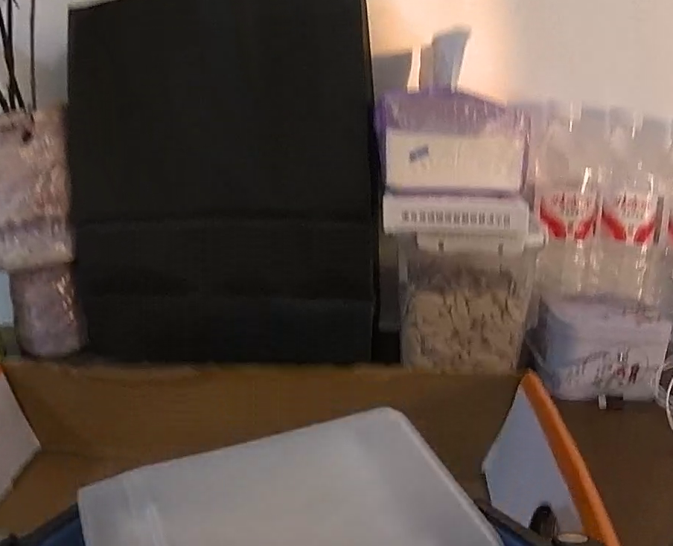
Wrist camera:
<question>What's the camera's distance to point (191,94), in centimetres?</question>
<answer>40.9 centimetres</answer>
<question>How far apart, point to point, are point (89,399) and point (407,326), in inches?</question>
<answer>9.5 inches</answer>
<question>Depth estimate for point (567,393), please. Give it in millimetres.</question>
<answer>401 millimetres</answer>
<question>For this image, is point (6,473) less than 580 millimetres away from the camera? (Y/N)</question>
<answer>Y</answer>
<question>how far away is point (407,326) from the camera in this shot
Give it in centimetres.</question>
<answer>43.1 centimetres</answer>
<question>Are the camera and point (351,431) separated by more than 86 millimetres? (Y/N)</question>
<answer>Y</answer>
